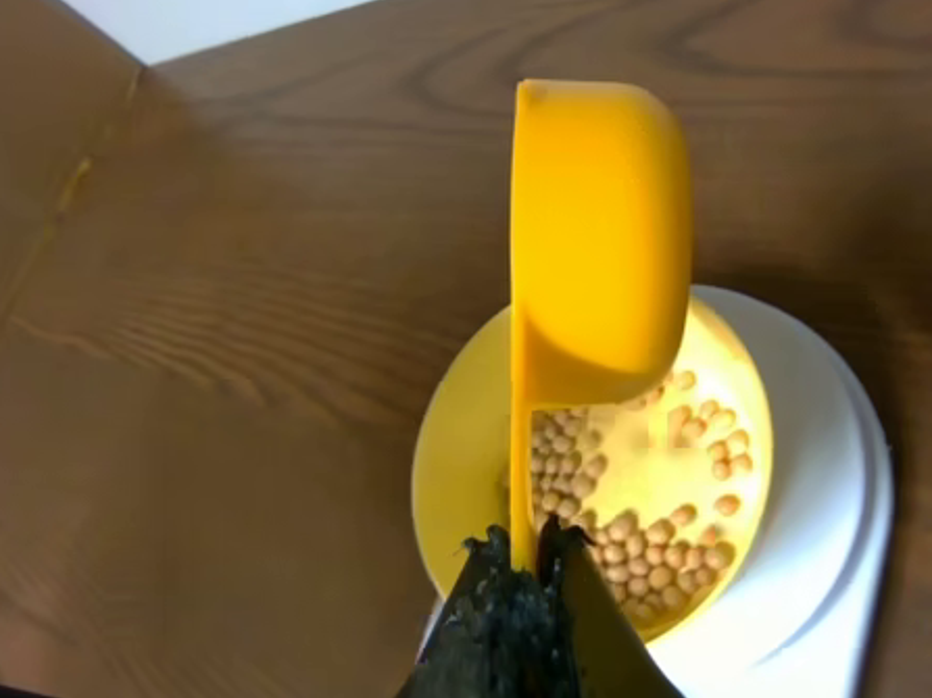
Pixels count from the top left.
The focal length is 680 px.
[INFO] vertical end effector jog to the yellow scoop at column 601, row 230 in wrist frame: 46 millimetres up
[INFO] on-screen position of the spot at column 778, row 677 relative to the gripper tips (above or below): below
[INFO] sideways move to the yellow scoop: 14 millimetres right
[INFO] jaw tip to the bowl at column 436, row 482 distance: 140 millimetres
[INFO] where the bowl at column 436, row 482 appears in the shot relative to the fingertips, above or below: above
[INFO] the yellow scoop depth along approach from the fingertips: 28 millimetres
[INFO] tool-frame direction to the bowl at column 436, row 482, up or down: down
